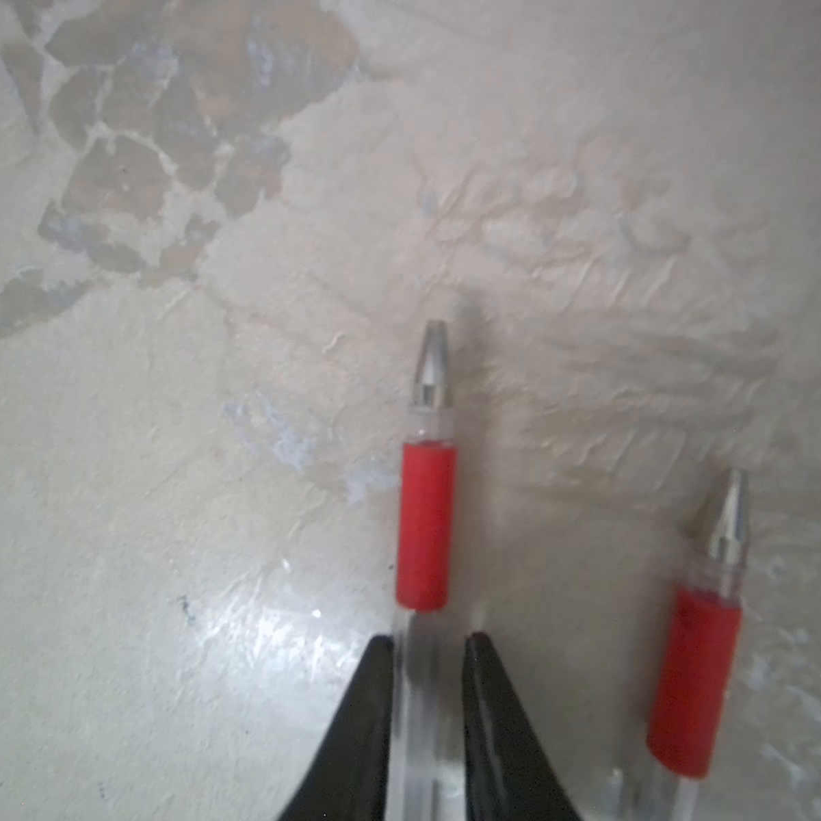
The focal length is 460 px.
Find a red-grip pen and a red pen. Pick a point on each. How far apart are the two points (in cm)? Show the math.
Red-grip pen: pixel (680, 731), depth ≈ 8.3 cm
Red pen: pixel (429, 440), depth ≈ 9.6 cm
Difference across the image ≈ 6.5 cm
Depth difference = 9.6 - 8.3 = 1.3 cm
Distance = sqrt(difference across the image^2 + depth difference^2) = sqrt(6.5^2 + 1.3^2) = 6.6 cm
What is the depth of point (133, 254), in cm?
11.3
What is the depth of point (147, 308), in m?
0.11
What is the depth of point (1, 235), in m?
0.12
